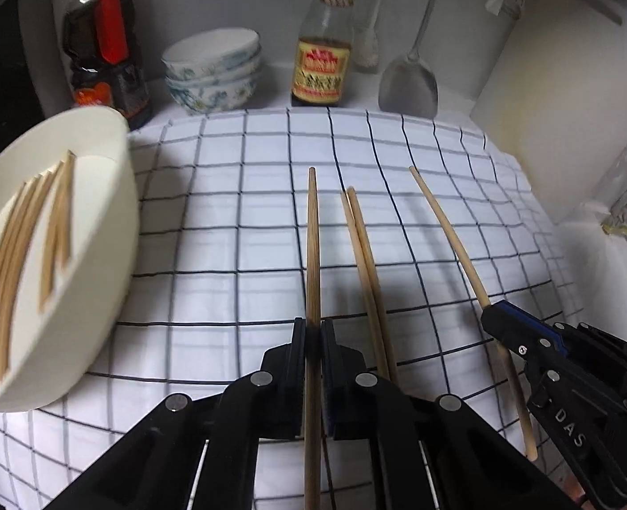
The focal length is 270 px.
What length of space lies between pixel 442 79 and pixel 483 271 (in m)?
0.36

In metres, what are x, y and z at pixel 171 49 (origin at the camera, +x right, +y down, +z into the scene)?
(-0.169, -0.246, 0.223)

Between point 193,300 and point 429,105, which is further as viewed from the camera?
point 429,105

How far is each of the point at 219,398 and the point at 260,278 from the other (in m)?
0.12

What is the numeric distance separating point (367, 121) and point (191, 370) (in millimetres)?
307

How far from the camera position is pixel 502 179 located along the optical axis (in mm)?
310

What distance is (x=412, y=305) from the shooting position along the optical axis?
0.640 ft

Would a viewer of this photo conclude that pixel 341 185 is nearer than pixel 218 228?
No

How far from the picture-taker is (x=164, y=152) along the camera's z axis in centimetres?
24.1

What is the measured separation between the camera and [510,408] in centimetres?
15.3

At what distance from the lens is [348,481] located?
12.3 centimetres

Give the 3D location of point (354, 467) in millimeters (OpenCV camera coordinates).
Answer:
(26, 131, 129)

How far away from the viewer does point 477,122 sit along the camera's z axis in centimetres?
41.0

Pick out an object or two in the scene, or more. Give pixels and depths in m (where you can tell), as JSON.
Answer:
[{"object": "soy sauce bottle", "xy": [323, 50], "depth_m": 0.242}, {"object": "white board", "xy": [566, 108]}, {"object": "wooden chopstick", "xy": [313, 245], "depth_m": 0.168}, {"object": "metal spatula", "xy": [408, 80], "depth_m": 0.288}, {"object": "dark sauce bottle", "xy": [106, 53]}, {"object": "cream oval bowl", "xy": [104, 245], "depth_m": 0.116}]

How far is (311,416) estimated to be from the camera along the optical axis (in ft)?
0.34

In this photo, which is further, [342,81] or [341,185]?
[342,81]

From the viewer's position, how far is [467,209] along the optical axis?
10.40 inches

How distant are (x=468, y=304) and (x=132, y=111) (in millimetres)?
424
